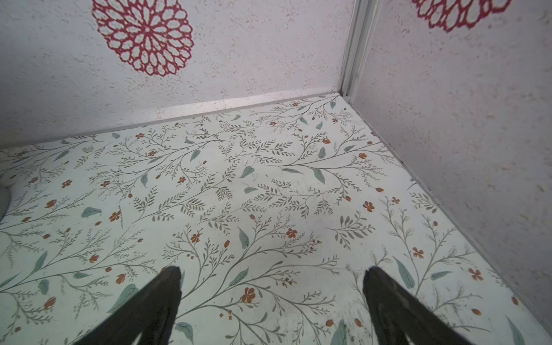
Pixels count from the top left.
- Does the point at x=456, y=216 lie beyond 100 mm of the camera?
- yes
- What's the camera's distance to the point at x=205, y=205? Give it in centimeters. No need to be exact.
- Roughly 32 cm from the viewpoint.
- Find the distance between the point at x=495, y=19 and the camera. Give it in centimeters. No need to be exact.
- Close to 24 cm.
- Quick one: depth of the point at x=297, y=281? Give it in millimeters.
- It's 241 mm away.
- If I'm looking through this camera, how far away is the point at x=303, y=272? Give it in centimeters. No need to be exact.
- About 25 cm from the camera.
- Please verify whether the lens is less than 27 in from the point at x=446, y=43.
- yes
